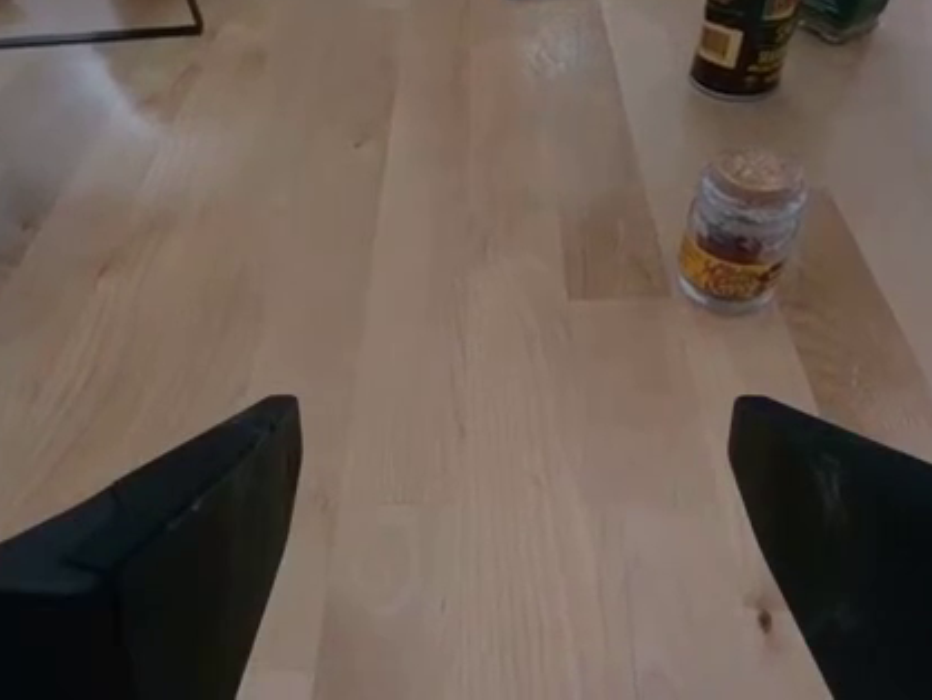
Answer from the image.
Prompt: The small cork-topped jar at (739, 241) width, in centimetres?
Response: 3.8 centimetres

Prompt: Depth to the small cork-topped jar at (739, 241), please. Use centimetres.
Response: 26.5 centimetres

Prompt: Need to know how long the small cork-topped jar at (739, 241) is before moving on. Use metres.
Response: 0.062 metres

